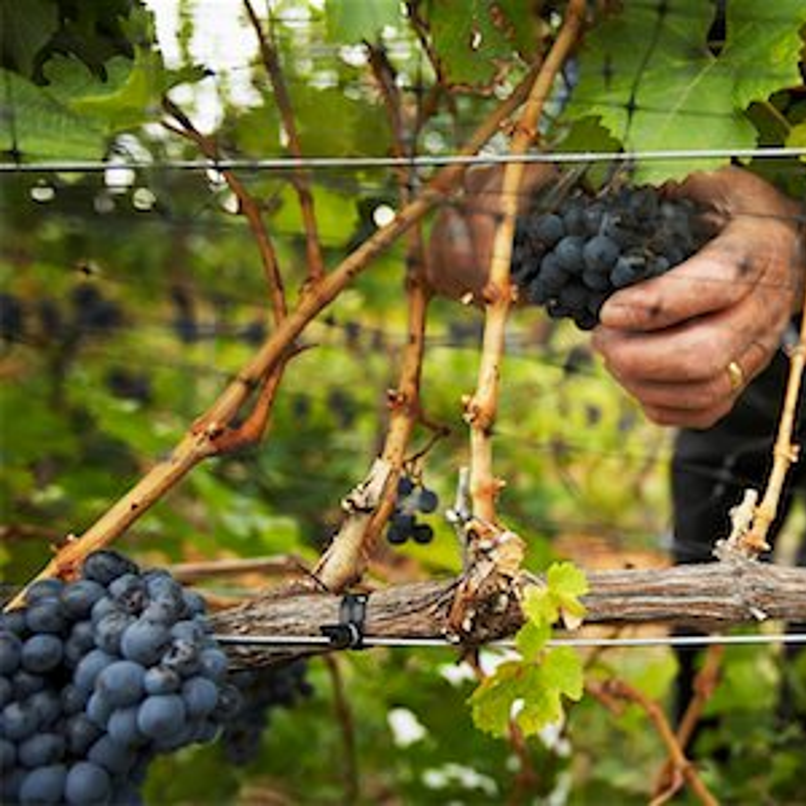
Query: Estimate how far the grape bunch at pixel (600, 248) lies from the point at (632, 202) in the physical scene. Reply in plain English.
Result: Roughly 3.2 centimeters.
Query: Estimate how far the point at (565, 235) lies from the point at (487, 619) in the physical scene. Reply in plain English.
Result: Roughly 18.4 centimeters.
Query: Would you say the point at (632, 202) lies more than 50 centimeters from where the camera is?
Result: Yes.
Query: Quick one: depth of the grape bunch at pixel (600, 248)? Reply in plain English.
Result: Approximately 92.7 centimeters.
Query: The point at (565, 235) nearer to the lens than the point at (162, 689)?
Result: No.
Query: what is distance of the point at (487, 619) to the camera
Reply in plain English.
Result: About 85.7 centimeters from the camera.
